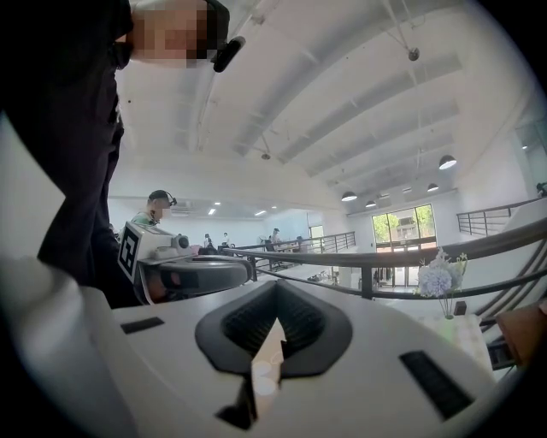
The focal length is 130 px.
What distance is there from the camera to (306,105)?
84.56 inches

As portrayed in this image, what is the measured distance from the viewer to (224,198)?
3.08 metres

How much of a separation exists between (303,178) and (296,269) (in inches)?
123.96

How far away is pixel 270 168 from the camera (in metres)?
3.85

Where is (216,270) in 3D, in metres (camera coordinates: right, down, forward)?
(-0.061, 0.054, 0.120)

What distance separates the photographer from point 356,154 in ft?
11.10

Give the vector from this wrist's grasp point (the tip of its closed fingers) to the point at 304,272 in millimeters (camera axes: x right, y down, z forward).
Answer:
(885, 1659, 3701)

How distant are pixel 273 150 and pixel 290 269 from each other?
3.62 metres

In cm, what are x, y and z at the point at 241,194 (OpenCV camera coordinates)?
(-92.4, -60.3, 332.8)

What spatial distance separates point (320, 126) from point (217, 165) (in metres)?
2.79

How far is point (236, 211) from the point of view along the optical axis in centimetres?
546.9

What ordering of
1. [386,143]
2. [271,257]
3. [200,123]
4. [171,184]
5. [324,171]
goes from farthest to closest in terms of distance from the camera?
[324,171]
[386,143]
[171,184]
[200,123]
[271,257]

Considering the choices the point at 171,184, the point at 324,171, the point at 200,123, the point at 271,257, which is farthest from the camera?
the point at 324,171

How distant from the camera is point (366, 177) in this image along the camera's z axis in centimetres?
439.2

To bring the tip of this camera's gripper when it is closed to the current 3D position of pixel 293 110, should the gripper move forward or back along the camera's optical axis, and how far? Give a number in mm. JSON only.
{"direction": "forward", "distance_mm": 2156}

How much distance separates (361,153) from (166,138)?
16.903ft

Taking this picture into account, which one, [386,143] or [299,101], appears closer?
[299,101]

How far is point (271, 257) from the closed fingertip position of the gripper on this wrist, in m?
1.26

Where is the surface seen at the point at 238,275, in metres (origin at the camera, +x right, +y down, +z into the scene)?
(-0.040, 0.061, 0.127)

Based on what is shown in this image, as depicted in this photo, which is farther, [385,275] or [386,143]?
[385,275]

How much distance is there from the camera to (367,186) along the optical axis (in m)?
4.97

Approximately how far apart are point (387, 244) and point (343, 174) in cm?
397.7

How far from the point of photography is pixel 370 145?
3040mm

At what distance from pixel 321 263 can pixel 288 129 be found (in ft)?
10.25

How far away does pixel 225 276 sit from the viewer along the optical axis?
0.12m

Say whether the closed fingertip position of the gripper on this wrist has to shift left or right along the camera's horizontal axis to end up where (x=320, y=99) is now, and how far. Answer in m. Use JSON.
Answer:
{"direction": "right", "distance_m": 0.879}

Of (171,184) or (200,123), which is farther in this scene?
(171,184)
